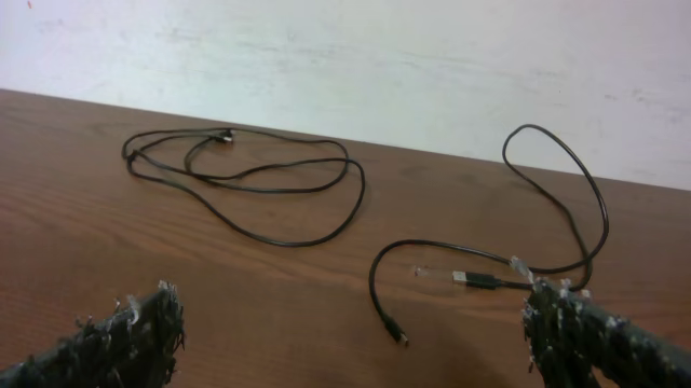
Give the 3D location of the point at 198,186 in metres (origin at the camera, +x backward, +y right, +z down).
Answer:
(-0.455, -0.188, -0.007)

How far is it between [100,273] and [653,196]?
73.6 centimetres

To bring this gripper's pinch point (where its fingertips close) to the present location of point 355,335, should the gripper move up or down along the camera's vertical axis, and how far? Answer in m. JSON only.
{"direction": "down", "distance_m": 0.083}

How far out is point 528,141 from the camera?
1.846 feet

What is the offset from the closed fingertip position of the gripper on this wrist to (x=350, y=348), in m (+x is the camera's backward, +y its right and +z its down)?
(-0.181, 0.006, 0.089)

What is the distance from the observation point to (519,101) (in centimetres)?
53.5

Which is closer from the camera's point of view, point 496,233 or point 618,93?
point 496,233

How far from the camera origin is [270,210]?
42.4cm

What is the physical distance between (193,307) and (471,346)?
0.234 meters

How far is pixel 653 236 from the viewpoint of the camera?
1.457ft

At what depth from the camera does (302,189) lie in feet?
1.531

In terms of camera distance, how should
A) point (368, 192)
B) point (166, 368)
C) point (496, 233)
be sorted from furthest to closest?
1. point (368, 192)
2. point (496, 233)
3. point (166, 368)

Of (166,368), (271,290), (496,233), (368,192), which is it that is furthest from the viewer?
(368,192)

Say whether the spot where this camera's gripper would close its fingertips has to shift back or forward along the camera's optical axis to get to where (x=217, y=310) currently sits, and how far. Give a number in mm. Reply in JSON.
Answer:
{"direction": "forward", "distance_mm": 200}

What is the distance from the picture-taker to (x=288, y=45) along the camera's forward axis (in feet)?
1.836

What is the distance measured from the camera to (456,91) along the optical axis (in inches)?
21.40

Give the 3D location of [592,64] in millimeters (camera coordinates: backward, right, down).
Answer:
(-494, 356, -183)

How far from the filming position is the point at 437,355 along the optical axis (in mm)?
278

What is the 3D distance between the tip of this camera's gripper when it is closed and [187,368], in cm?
21.3

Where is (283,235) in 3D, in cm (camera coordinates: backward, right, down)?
(-38.6, -6.5, 4.8)

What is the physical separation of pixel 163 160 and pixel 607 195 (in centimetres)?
66.3

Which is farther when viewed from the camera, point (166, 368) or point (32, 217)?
point (32, 217)

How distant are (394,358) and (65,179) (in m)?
0.454

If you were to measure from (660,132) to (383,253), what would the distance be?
482 millimetres

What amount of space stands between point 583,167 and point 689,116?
145 millimetres

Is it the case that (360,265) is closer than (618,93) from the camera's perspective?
Yes

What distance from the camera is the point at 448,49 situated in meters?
0.518
